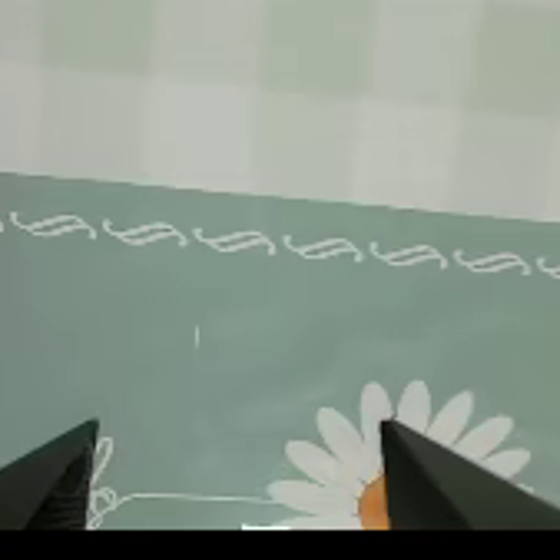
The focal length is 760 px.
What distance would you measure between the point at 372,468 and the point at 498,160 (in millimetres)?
143

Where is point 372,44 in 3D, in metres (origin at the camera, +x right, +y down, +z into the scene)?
(0.035, -0.090, 0.294)

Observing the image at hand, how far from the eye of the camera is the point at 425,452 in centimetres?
17.3

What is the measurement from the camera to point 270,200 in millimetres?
304

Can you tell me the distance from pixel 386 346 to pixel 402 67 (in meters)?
0.114

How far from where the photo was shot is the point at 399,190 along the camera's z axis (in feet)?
1.018

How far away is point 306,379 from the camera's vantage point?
1.068 feet

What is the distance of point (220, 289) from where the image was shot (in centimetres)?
31.0

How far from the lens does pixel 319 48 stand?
0.292 metres

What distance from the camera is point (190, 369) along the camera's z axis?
317 mm

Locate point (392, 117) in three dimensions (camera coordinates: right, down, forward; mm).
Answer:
(44, -64, 303)

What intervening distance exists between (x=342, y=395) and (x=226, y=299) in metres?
0.067

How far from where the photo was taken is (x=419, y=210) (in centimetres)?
31.3

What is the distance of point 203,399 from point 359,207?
0.104 m

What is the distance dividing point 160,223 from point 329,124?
3.03 inches

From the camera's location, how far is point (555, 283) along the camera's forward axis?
32.9cm

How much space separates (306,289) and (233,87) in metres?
0.086

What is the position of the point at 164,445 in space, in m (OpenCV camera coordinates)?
(-0.050, 0.072, 0.324)
